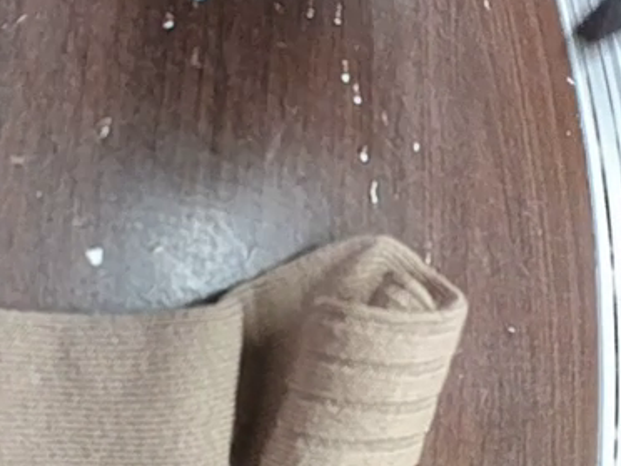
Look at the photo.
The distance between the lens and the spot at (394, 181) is 139 millimetres.
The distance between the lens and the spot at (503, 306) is 162 millimetres.
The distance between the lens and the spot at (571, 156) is 218 millimetres.
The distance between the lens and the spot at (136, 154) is 96 millimetres.
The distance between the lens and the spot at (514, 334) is 163 millimetres.
